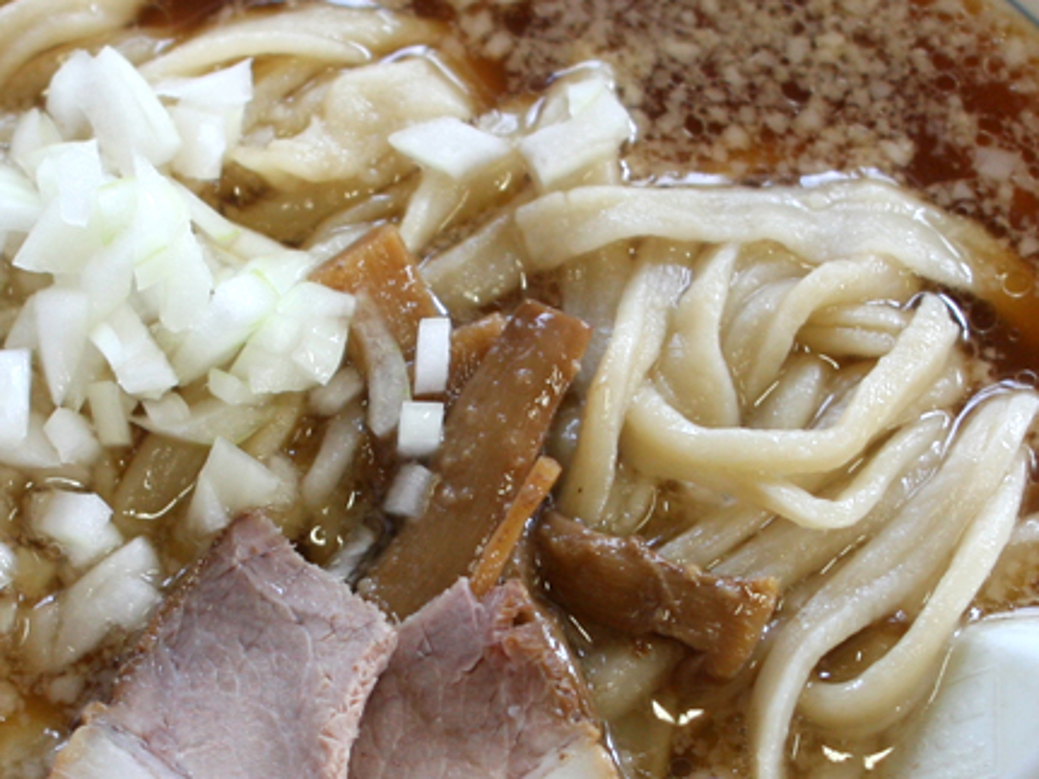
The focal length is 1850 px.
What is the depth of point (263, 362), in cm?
21.1
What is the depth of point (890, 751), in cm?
21.6
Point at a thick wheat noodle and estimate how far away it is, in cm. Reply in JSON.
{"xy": [758, 223], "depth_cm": 22.4}
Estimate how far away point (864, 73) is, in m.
0.229
